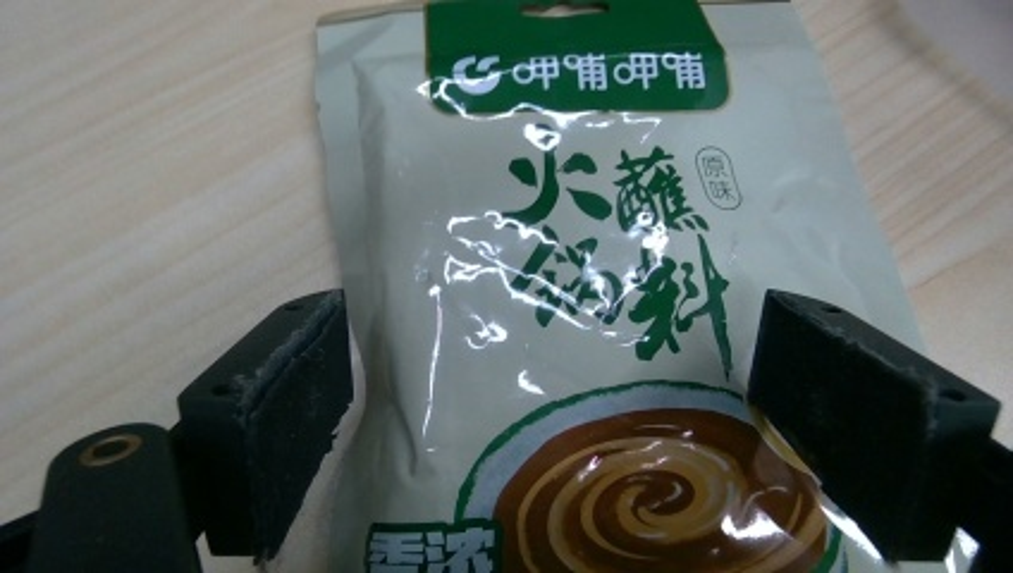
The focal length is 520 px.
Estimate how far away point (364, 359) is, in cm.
9.8
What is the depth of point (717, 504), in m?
0.092
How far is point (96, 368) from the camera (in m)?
0.111
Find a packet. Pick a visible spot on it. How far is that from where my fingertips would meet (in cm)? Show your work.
Where the fingertips would meet: at (550, 321), depth ≈ 11.4 cm
Packet: at (593, 180), depth ≈ 11.5 cm
Ahead = object depth − fingertip depth = 11.5 − 11.4 = 0.1 cm
Right of the fingertips ≈ 1.0 cm
Down from the fingertips ≈ -3.1 cm
Straight-line distance = √(ahead² + right² + down²) = √(0.1² + 1.0² + (-3.1)²) = 3.3 cm
